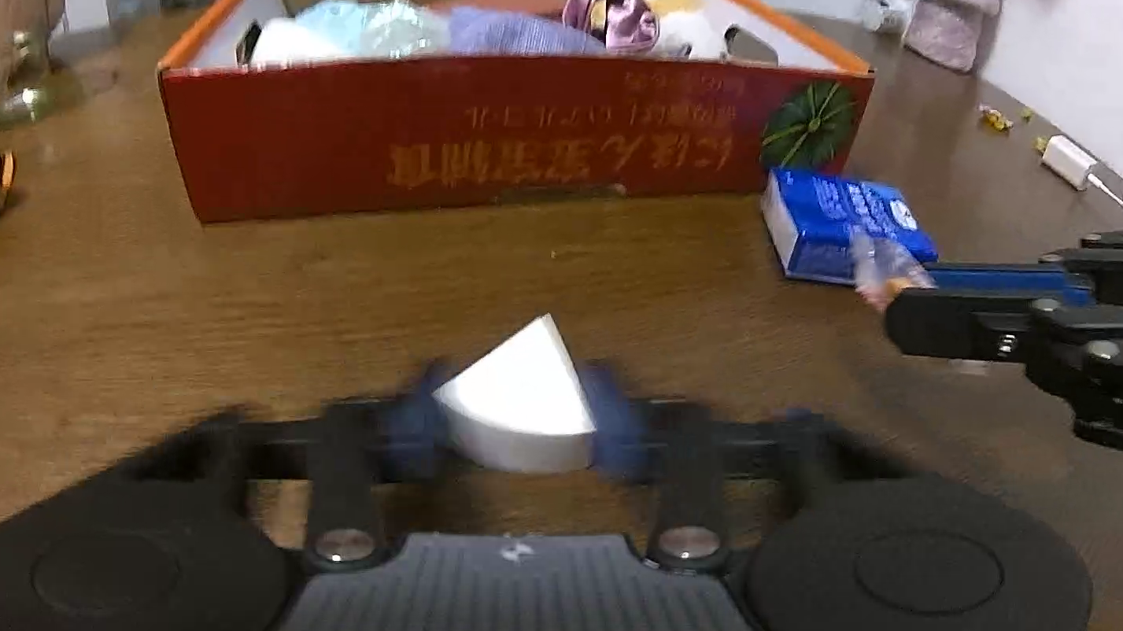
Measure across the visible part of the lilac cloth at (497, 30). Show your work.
Real size ≈ 6.8 cm
Edges: (449, 30), (584, 32)
Apparent size = √((584 - 449)² + (32 - 30)²) = 135 px
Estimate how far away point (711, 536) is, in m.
0.060
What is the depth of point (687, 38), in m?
0.347
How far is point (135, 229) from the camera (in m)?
0.222
